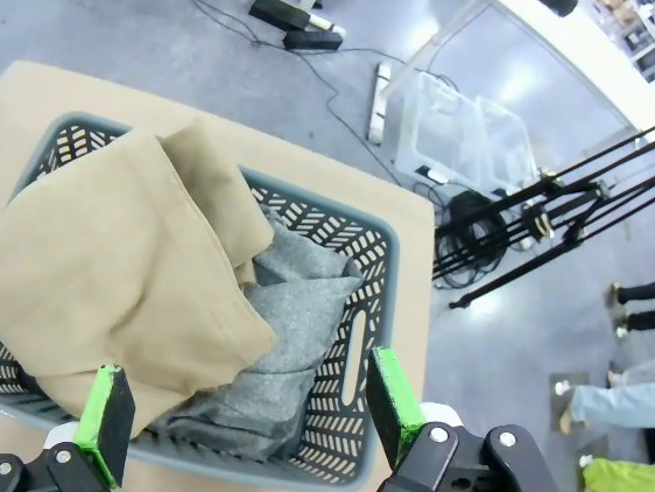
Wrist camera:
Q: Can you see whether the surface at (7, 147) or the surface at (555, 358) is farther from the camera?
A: surface at (555, 358)
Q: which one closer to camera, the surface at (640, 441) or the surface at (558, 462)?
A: surface at (558, 462)
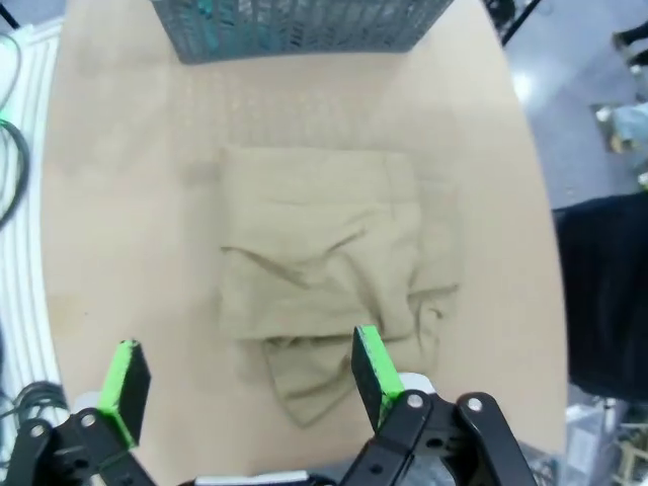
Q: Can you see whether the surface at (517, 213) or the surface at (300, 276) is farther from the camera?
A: surface at (517, 213)
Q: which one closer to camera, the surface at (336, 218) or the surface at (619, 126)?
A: surface at (336, 218)
